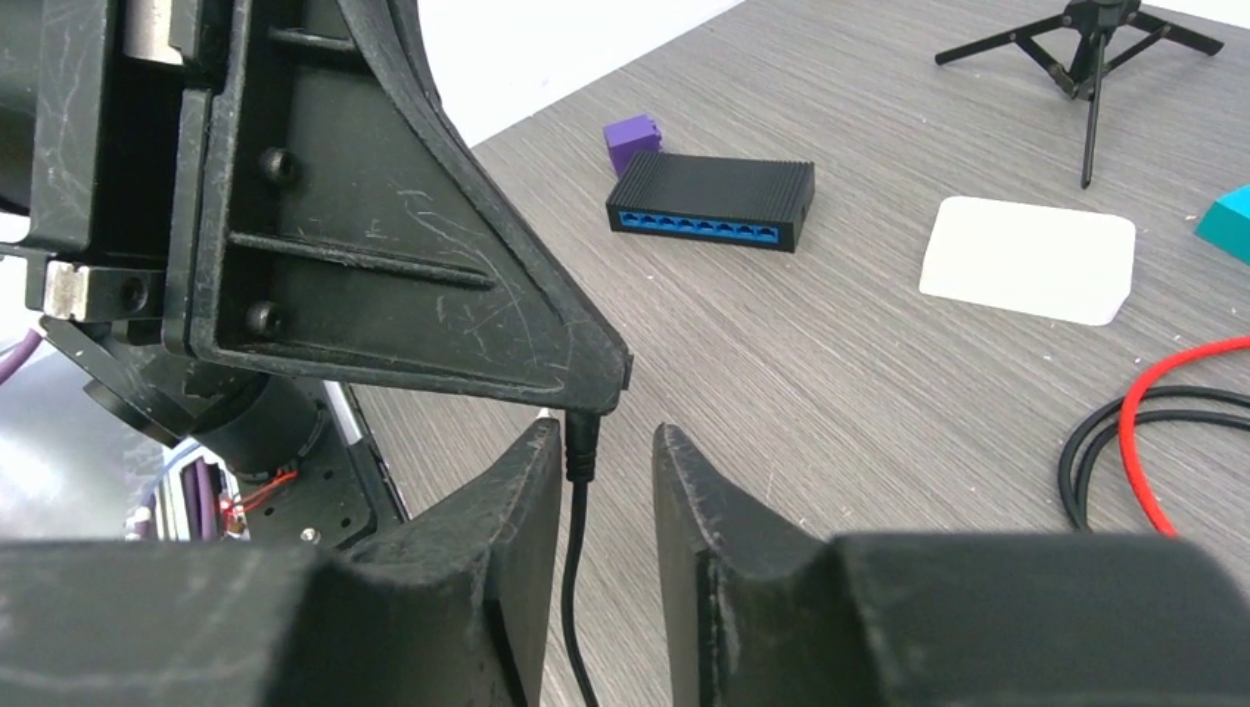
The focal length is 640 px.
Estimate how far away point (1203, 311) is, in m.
0.347
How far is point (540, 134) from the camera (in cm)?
59.6
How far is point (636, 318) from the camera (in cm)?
43.1
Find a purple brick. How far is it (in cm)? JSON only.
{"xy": [631, 136], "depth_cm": 50.7}
